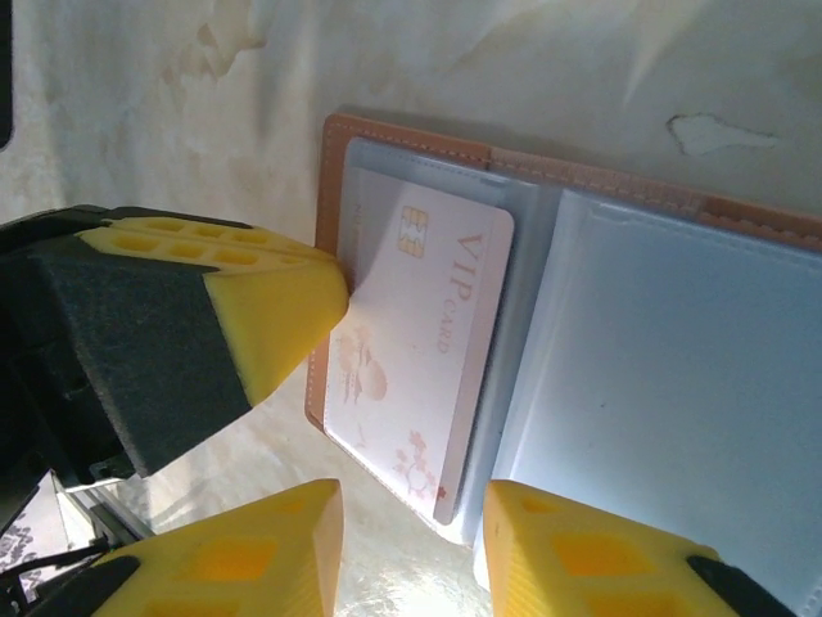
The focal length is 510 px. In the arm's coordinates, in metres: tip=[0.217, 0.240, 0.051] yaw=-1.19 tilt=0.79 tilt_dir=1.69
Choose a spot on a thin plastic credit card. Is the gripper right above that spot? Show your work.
Thin plastic credit card: at (418, 334)
Where the gripper would land: (509, 442)
Offset right in the picture ≈ -0.027 m
Offset up in the picture ≈ 0.021 m
Picture right, in the arm's axes = (cos(yaw), sin(yaw)) = (cos(-1.19), sin(-1.19)) = (0.372, -0.928)
Picture up, in the arm's axes = (-sin(yaw), cos(yaw)) = (0.928, 0.372)
Move = offset right · picture right + offset up · picture up = -0.027 · (0.372, -0.928) + 0.021 · (0.928, 0.372) = (0.009, 0.033) m
Goal = tip + move = (0.217, 0.240) + (0.009, 0.033) = (0.226, 0.273) m
Length of the move = √(0.009² + 0.033²) = 0.034 m
Lined up (within 0.02 m)? 0.034 ≥ 0.02, so no
